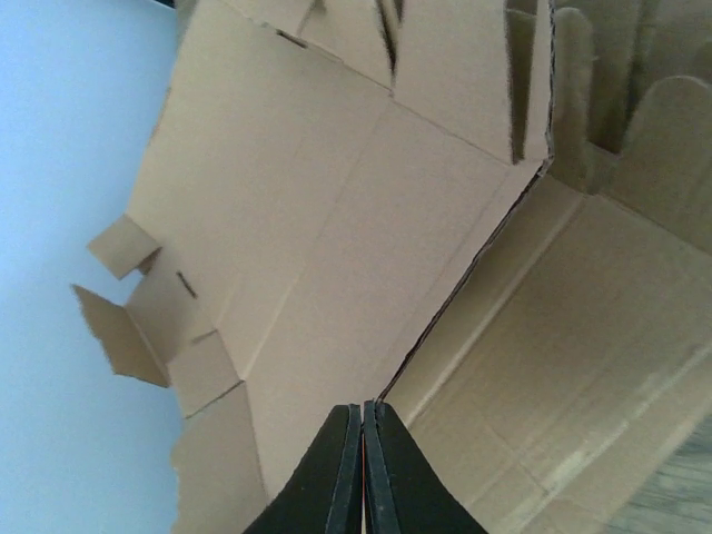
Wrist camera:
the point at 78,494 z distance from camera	14.8 inches
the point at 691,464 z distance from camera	5.2 inches
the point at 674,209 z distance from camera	5.2 inches
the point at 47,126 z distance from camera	14.9 inches
